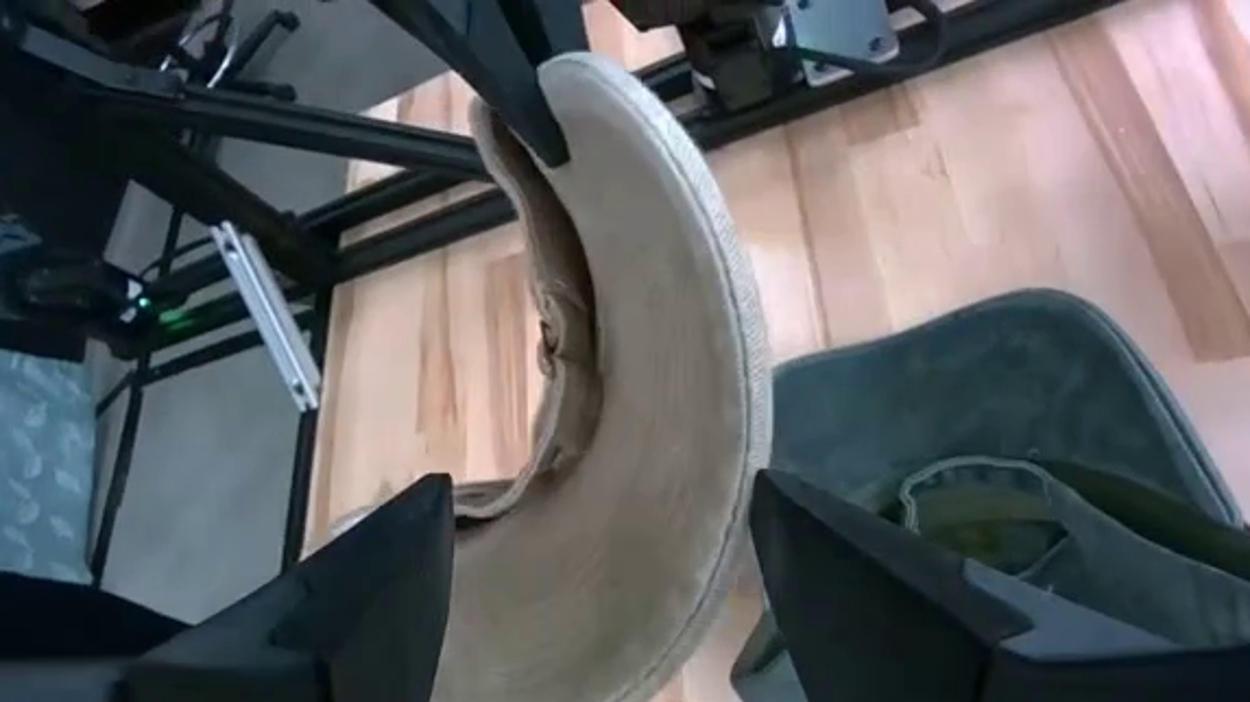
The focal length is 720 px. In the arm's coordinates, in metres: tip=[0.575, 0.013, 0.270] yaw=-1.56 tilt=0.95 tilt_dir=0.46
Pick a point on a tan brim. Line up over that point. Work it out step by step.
Tan brim: at (675, 415)
Going straight down, the gripper lands at: (676, 543)
Gap right in the image ≈ 0.001 m
Gap up in the image ≈ 0.025 m
Image right, in the arm's axes = (cos(yaw), sin(yaw)) = (cos(-1.56), sin(-1.56)) = (0.011, -1.000)
Image up, in the arm's axes = (-sin(yaw), cos(yaw)) = (1.000, 0.011)
Move = gap right · image right + gap up · image up = 0.001 · (0.011, -1.000) + 0.025 · (1.000, 0.011) = (0.025, -0.001) m
New position = tip + move = (0.575, 0.013) + (0.025, -0.001) = (0.600, 0.012) m
Distance to move = √(0.025² + (-0.001)²) = 0.025 m
Lined up before moving (within 0.02 m)? 0.025 ≥ 0.02, so no
